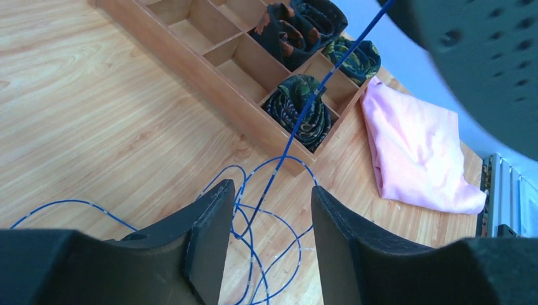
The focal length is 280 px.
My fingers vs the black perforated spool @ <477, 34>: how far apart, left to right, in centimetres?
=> 7.9 centimetres to the right
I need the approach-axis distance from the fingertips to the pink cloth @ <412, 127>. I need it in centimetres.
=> ~25.0 centimetres
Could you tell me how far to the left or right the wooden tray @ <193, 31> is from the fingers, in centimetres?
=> 11.7 centimetres to the left
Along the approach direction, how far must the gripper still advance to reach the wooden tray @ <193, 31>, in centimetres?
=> ~29.0 centimetres
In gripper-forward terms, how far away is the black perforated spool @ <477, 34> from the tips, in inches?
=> ~0.9 inches
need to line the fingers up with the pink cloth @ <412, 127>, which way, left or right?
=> right
